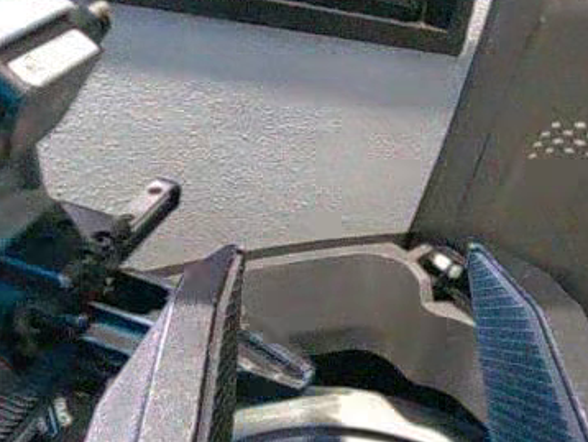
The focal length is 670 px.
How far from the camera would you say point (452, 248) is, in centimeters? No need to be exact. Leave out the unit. 53
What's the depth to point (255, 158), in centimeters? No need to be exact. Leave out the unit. 65
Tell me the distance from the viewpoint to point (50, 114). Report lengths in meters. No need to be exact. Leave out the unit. 0.20
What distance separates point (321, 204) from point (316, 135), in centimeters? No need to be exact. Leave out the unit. 8
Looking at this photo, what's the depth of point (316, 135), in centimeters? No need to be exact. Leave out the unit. 67
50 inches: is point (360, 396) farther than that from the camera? No
